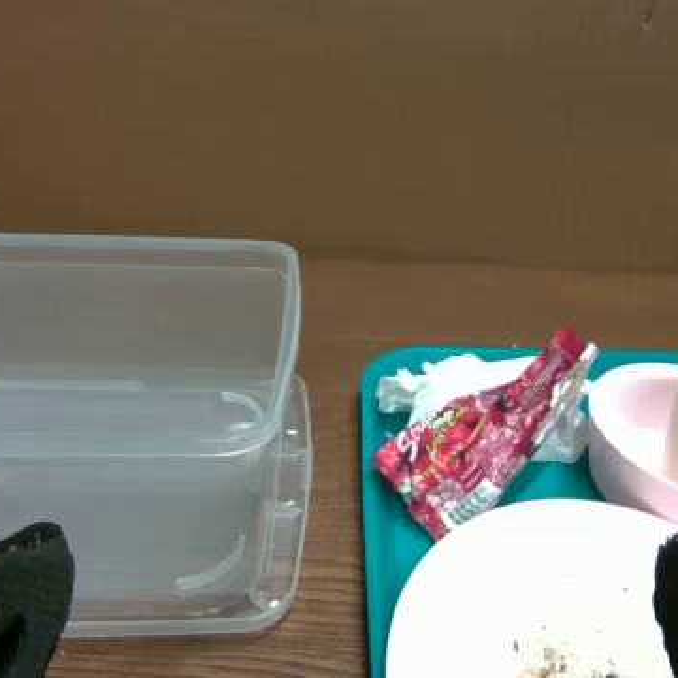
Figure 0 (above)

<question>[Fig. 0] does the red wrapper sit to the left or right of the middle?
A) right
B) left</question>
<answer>A) right</answer>
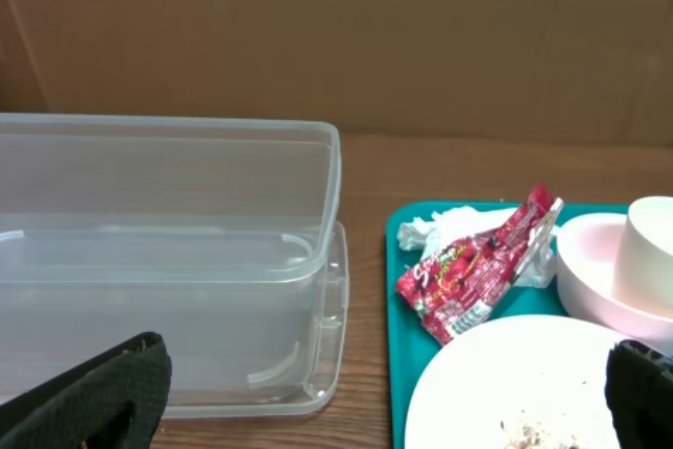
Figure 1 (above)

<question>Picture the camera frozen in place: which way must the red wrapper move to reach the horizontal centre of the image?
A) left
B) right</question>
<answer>A) left</answer>
